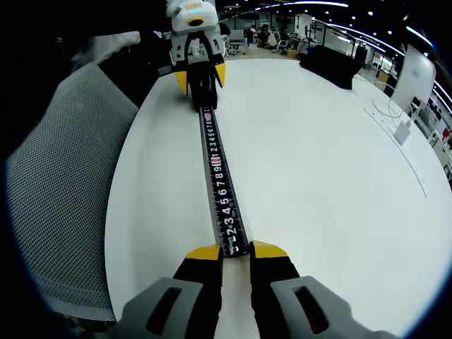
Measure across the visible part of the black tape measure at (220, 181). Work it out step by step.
Actual size ≈ 2.5 cm
Endpoints: (207, 185), (230, 179)
Size in the image = √((230 - 207)² + (185 - 179)²) = 24 px
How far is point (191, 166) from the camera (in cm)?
18.1
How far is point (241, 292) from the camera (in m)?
0.099
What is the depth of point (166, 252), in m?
0.123
